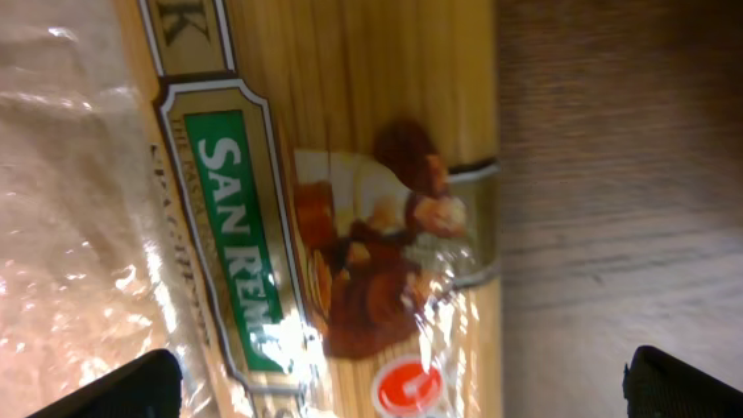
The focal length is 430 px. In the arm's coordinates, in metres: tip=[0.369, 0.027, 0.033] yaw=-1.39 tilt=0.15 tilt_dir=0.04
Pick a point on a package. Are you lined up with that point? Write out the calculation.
Package: pixel (318, 83)
Where the gripper would land: (412, 335)
Offset right in the image ≈ -0.020 m
Offset up in the image ≈ 0.062 m
Image right, in the arm's axes = (cos(yaw), sin(yaw)) = (cos(-1.39), sin(-1.39)) = (0.180, -0.984)
Image up, in the arm's axes = (-sin(yaw), cos(yaw)) = (0.984, 0.180)
Move = offset right × image right + offset up × image up = -0.020 × (0.180, -0.984) + 0.062 × (0.984, 0.180) = (0.057, 0.031) m
Goal = tip + move = (0.369, 0.027) + (0.057, 0.031) = (0.426, 0.058) m
Distance to move = √(0.057² + 0.031²) = 0.065 m
Lined up (within 0.02 m)? 0.065 ≥ 0.02, so no
